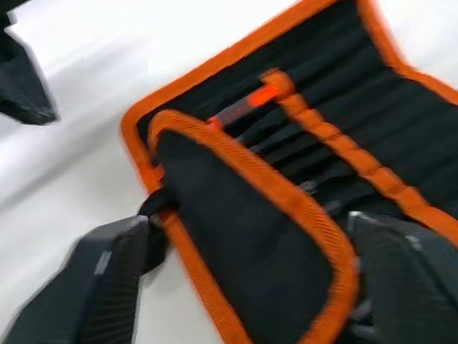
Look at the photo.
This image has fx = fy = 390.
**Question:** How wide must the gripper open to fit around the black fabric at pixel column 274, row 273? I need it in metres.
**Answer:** Looks like 0.041 m.

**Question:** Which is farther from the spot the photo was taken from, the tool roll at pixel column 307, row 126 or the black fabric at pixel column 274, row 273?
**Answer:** The tool roll.

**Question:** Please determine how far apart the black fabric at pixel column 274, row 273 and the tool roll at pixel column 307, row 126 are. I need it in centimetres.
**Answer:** 8.4 cm

